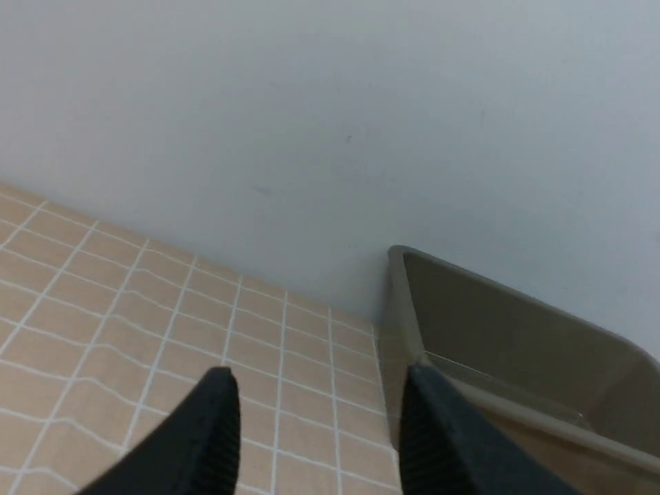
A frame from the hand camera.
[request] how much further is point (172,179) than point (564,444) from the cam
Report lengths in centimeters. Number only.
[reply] 15
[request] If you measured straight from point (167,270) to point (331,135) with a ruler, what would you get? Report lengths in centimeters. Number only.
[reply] 19
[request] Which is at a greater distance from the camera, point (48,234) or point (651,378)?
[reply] point (651,378)
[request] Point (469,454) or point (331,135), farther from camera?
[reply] point (331,135)
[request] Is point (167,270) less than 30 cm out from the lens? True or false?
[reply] False
